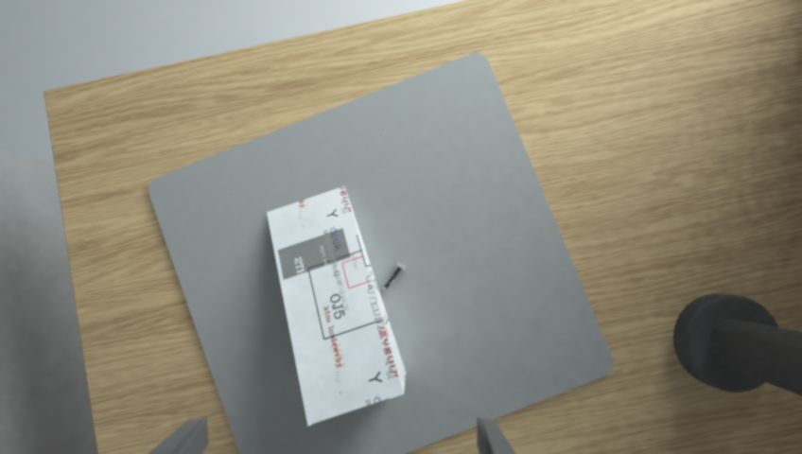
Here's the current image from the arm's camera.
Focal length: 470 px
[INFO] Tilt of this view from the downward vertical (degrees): 4°
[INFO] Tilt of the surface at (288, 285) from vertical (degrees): 69°
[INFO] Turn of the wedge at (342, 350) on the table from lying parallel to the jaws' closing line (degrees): 71°
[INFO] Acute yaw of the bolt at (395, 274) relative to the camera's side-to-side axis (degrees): 53°
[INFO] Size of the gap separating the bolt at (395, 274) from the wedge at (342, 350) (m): 0.006 m
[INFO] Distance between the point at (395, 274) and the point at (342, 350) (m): 0.092 m
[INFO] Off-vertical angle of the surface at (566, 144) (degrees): 90°
